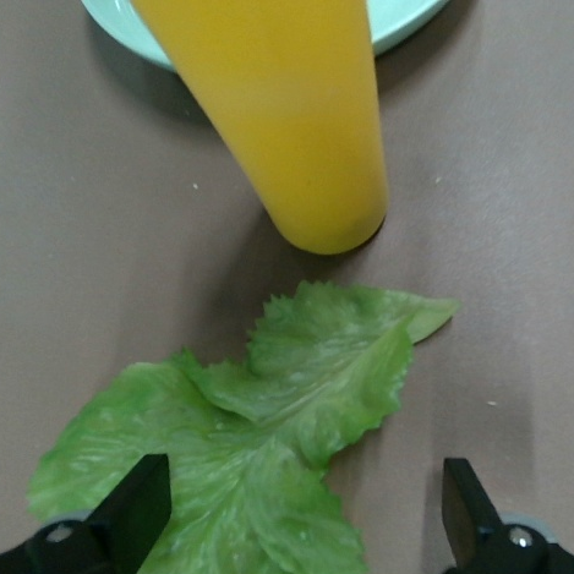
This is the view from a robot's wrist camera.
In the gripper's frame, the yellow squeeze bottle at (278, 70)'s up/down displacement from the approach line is 11.1 centimeters up.
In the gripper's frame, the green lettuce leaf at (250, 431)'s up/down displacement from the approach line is 1.4 centimeters up.
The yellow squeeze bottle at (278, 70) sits 9.2 centimeters from the camera.
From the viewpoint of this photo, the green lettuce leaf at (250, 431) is 16.1 centimeters away.
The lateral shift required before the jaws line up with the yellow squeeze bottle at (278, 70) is 0.2 centimeters left.
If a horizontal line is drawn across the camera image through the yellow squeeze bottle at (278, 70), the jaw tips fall below it.
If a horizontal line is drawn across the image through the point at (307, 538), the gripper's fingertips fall above it.
